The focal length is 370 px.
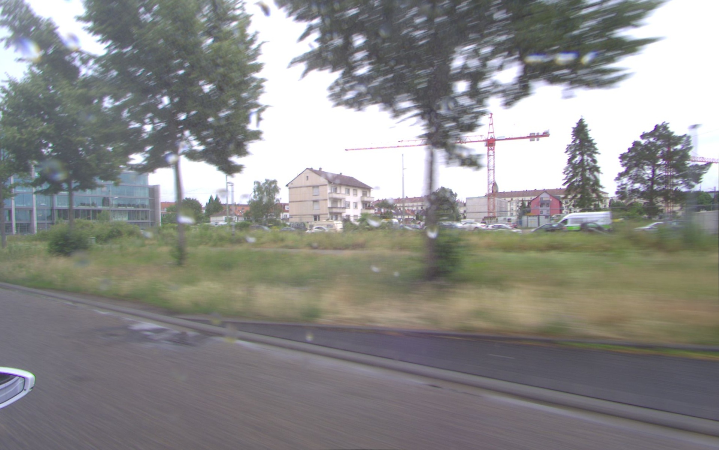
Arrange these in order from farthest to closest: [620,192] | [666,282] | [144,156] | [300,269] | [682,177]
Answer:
[620,192]
[682,177]
[144,156]
[300,269]
[666,282]

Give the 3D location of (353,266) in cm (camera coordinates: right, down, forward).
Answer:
(-20, 105, 1169)

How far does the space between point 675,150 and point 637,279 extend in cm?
7031

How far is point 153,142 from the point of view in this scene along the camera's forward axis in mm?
13303

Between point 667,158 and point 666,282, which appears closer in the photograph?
point 666,282

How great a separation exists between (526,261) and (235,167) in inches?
435

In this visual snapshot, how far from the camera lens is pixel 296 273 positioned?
34.1 ft

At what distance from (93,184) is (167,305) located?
1771 cm

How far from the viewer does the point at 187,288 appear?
27.5 feet

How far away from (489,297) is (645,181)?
2779 inches

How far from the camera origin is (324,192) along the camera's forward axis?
72877mm

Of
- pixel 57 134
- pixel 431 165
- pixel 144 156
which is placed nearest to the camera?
pixel 431 165

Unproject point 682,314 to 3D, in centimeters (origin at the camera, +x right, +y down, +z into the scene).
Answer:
(427, 105, 487)

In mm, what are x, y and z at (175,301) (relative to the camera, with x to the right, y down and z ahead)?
(-3684, 1332, 7342)

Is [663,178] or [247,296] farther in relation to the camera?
[663,178]

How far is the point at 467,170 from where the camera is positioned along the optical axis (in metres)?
10.3

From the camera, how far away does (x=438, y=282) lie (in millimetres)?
8207

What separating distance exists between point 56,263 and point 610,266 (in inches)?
683

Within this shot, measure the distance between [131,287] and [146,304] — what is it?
4.25 ft

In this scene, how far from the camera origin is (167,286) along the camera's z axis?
8.38 metres

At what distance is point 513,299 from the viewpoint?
259 inches

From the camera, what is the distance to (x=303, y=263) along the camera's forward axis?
12.6 m
